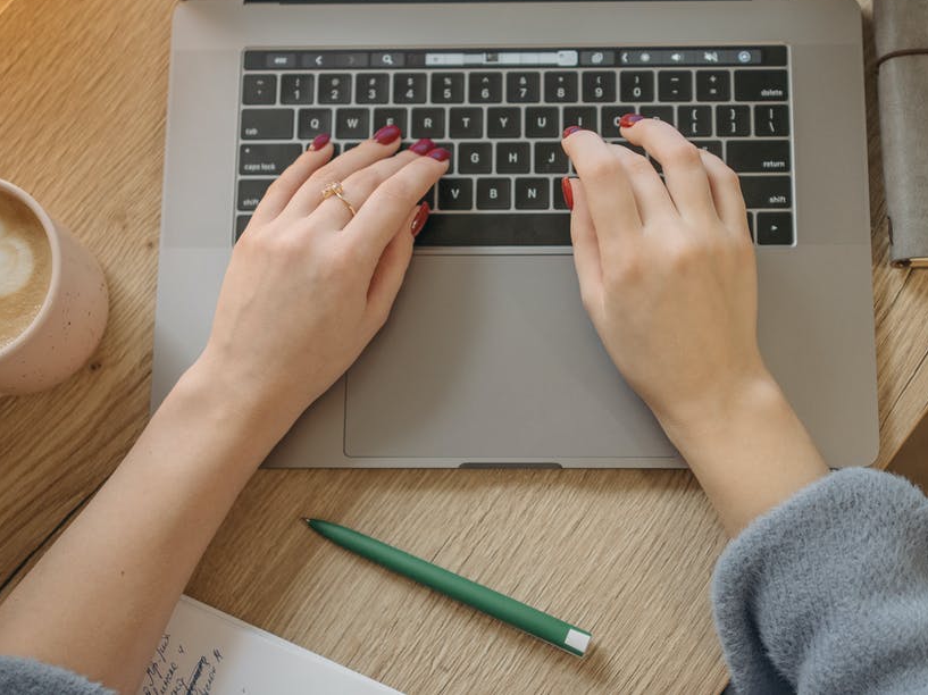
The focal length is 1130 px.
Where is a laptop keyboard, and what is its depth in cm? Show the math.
Pixel: (519, 124)
Edges: (241, 119), (789, 127)
Apparent span = √((789 − 241)² + (127 − 119)²) = 548 px
Physical span ≈ 26.7 cm
Distance = focal length × physical span ÷ apparent span = 1130 × 26.7 ÷ 548 = 55.1 cm
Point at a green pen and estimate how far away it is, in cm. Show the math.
Pixel: (459, 588)
Edges: (304, 518), (587, 643)
Apparent span = √((587 − 304)² + (643 − 518)²) = 309 px
Physical span ≈ 14.0 cm
Distance = focal length × physical span ÷ apparent span = 1130 × 14.0 ÷ 309 = 51.2 cm
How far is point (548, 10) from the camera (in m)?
0.56
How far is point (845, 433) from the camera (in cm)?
52.5
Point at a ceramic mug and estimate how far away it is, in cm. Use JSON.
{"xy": [21, 358], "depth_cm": 48.3}
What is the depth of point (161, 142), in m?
0.57
